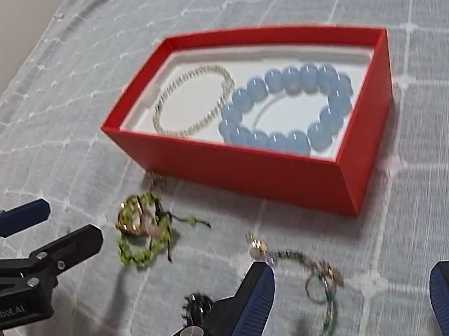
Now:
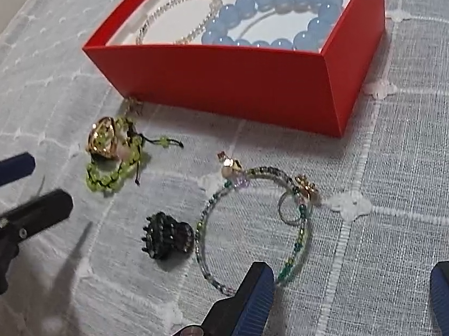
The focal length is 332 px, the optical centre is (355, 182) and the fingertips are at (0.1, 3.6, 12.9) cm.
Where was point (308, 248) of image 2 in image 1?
[335, 324]
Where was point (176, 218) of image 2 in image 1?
[212, 296]
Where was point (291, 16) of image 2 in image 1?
[302, 99]
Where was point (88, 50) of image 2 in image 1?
[107, 131]
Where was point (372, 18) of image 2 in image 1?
[381, 95]
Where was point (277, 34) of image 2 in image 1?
[291, 123]
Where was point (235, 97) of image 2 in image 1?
[256, 184]
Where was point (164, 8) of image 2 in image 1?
[177, 83]
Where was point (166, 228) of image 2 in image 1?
[205, 309]
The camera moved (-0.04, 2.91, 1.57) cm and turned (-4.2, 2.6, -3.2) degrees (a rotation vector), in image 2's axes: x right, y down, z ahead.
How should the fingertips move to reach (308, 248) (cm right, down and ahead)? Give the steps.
Match in image 1: (335, 324)
Lens distortion: too large to triangulate
Depth ~ 14.1 cm
Right of the camera = (x - centre x) * depth / focal length = (308 - 355) * 14.1 / 332 = -2.0 cm
Down from the camera = (y - centre y) * depth / focal length = (248 - 182) * 14.1 / 332 = 2.8 cm
Offset = (right, down, depth) - fingertips = (-2.0, 2.8, 14.1) - (0.1, 3.6, 12.9) = (-2.1, -0.8, 1.2) cm
Between the fingers? maybe
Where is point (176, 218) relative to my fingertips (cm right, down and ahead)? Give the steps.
Match in image 1: (212, 296)
Lens distortion: too large to triangulate
Depth ~ 15.3 cm
Right of the camera ~ -9.2 cm
Down from the camera ~ 1.8 cm
Offset = (right, down, depth) - fingertips = (-9.2, 1.8, 15.3) - (0.1, 3.6, 12.9) = (-9.3, -1.8, 2.4) cm
Between the fingers? no
